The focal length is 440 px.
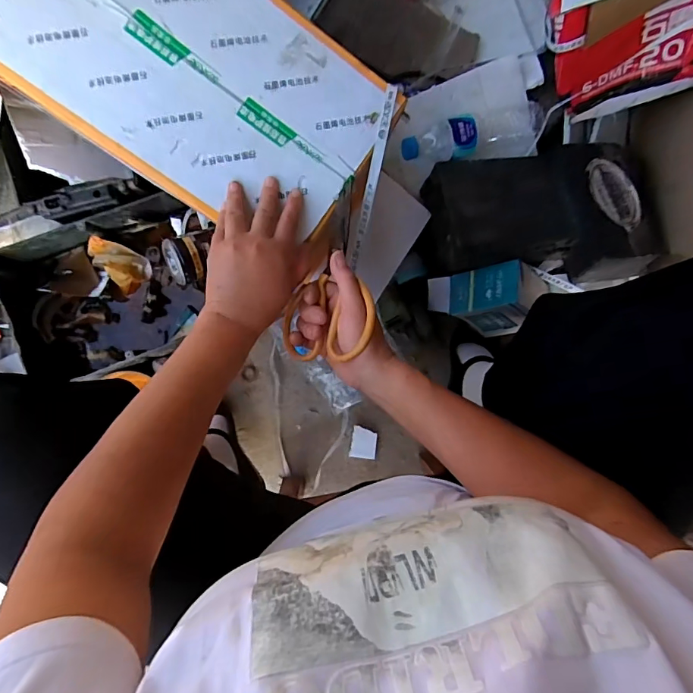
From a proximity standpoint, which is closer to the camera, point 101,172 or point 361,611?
point 361,611

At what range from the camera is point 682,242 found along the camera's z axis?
0.653m

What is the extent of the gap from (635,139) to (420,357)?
22.85 inches

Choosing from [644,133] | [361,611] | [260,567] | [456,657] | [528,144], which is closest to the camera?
[456,657]

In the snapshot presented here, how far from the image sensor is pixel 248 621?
21.6 cm

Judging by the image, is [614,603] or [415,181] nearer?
[614,603]

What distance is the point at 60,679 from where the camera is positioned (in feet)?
0.698

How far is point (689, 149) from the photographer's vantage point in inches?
26.73

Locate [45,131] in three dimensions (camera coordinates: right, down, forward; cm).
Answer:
(-48.6, -34.7, 70.4)

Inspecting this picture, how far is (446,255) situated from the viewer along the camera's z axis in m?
0.678

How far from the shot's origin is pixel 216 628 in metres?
0.219

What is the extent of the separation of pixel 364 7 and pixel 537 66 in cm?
29.9

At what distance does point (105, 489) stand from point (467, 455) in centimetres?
29.1

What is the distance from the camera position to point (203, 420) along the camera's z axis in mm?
381

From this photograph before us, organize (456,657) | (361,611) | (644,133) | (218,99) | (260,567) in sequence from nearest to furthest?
(456,657), (361,611), (260,567), (218,99), (644,133)

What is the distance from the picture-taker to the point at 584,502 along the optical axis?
34.2 cm

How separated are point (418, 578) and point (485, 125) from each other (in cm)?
70.7

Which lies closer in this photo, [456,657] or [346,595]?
[456,657]

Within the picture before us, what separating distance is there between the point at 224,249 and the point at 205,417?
0.528 feet

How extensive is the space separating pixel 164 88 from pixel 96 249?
1.329 feet

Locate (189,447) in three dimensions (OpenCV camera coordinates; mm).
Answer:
(-131, 85, 364)

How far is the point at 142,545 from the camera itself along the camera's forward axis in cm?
31.0

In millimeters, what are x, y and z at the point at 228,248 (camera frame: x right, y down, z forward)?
(-113, -94, 418)
